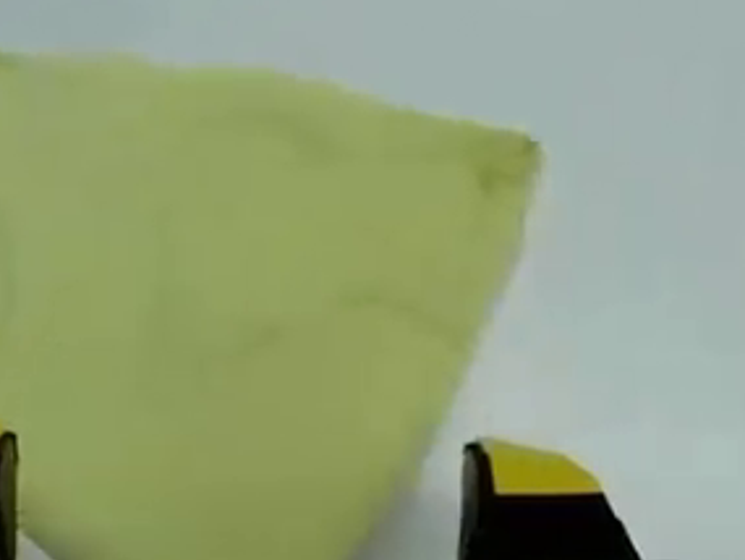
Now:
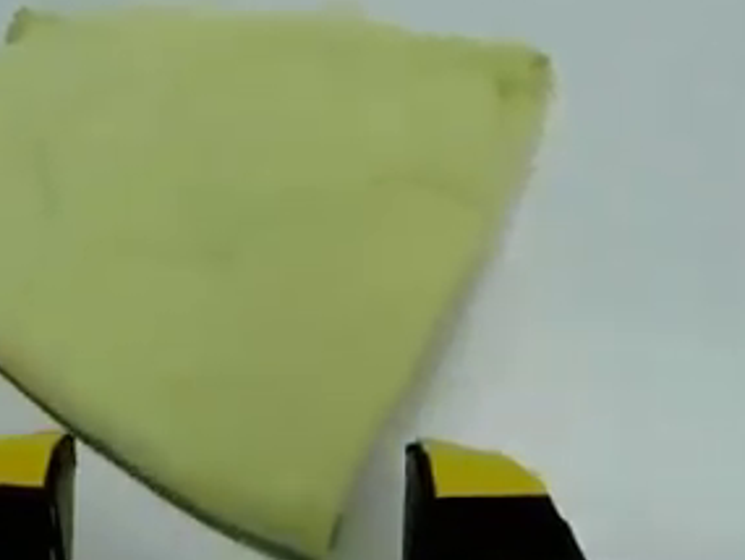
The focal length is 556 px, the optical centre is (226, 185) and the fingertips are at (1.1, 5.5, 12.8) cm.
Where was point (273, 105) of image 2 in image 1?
[238, 192]
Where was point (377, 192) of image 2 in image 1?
[345, 305]
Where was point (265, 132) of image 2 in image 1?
[228, 225]
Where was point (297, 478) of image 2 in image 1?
out of view
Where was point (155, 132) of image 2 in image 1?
[114, 215]
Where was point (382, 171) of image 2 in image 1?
[352, 279]
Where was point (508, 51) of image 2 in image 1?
[493, 135]
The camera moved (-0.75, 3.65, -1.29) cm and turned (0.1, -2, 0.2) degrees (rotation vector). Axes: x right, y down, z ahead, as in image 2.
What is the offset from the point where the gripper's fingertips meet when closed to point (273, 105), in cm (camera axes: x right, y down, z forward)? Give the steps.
Same point in image 1: (238, 192)
Lens distortion: small
With the camera's turn undone = (238, 192) rotated by (-0.1, 2, -0.2) degrees = (257, 193)
Disparity in y = 193 − 105 = 88 px
Pixels from centre = 193 − 185 = 8 px
Depth = (focal length × move down − pixels from centre × move ahead) / disparity = (556 × 3.65 − 8 × (-1.29)) / 88 = (2029.4 − (-10.32)) / 88 = 2039.72 / 88 = 23.2 cm
Right of the camera = (x − centre x) × depth / focal length = (273 − 226) × 23.2 / 556 = 2.0 cm
Down from the camera = (y − centre y) × depth / focal length = (105 − 185) × 23.2 / 556 = -3.3 cm
From the fingertips = (right, down, depth) − fingertips = (2.0, -3.3, 23.2) − (1.1, 5.5, 12.8) = (0.9, -8.8, 10.4) cm
Between the fingers? no
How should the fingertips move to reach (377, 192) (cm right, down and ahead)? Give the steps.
Same point in image 1: (345, 305)
Lens distortion: small
With the camera's turn undone = (345, 305) rotated by (-0.1, 2, -0.2) degrees = (366, 307)
Disparity in y = 307 − 192 = 115 px
Pixels from centre = 307 − 185 = 122 px
Depth = (focal length × move down − pixels from centre × move ahead) / disparity = (556 × 3.65 − 122 × (-1.29)) / 115 = (2029.4 − (-157.38)) / 115 = 2186.78 / 115 = 19.0 cm
Right of the camera = (x − centre x) × depth / focal length = (377 − 226) × 19.0 / 556 = 5.2 cm
Down from the camera = (y − centre y) × depth / focal length = (192 − 185) × 19.0 / 556 = 0.2 cm
From the fingertips = (right, down, depth) − fingertips = (5.2, 0.2, 19.0) − (1.1, 5.5, 12.8) = (4.1, -5.3, 6.2) cm
Between the fingers? no
